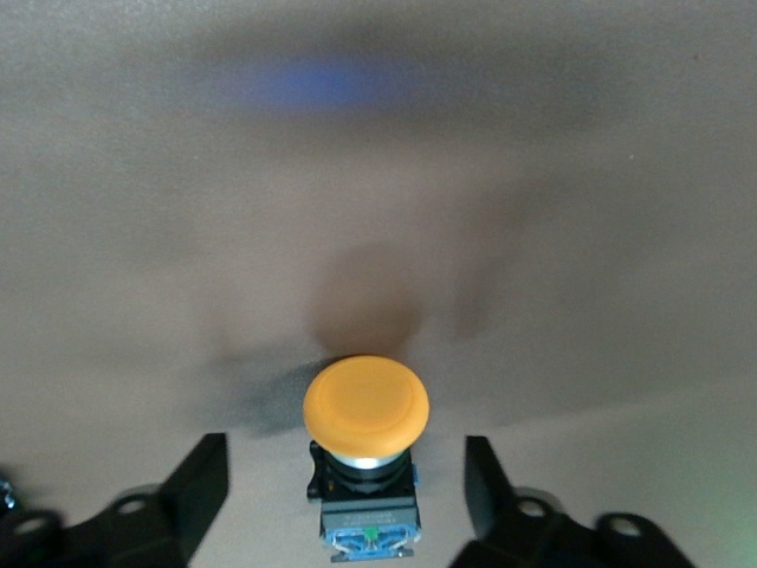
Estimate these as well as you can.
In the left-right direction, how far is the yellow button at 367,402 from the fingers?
Right 0.006 metres.

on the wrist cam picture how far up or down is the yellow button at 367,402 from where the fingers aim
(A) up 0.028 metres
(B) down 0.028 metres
A

